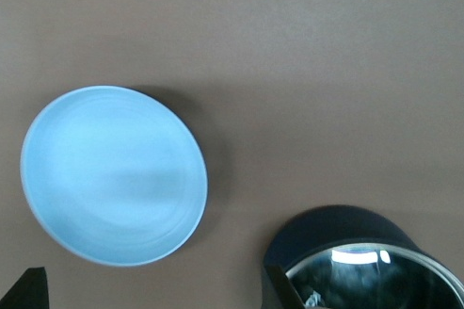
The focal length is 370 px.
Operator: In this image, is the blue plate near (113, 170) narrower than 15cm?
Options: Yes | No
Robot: No
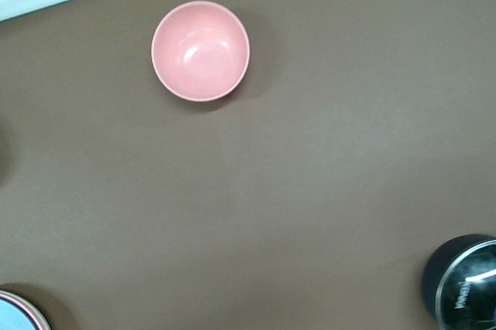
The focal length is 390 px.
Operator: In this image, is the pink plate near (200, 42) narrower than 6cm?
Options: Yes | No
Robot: No
